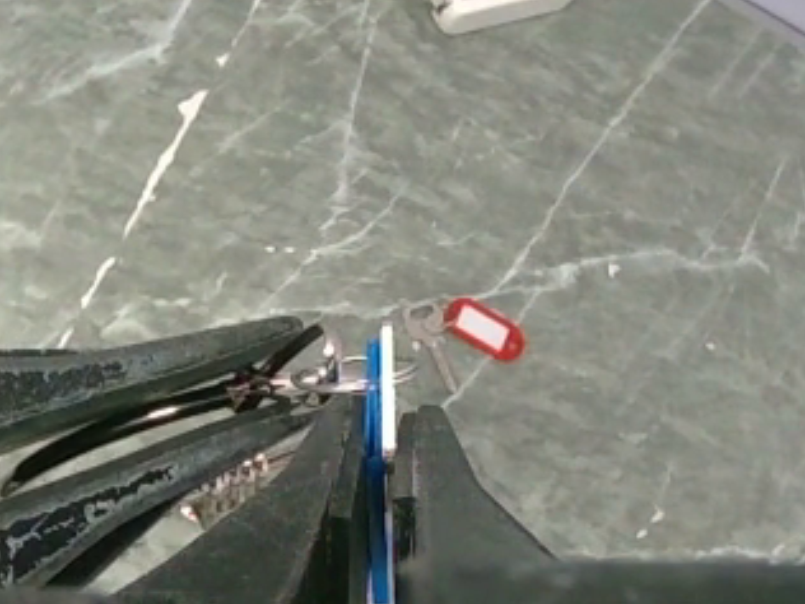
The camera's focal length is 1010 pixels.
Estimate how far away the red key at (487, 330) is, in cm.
56.7
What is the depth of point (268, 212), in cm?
53.9
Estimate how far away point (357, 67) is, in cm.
59.4
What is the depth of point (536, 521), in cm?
52.9
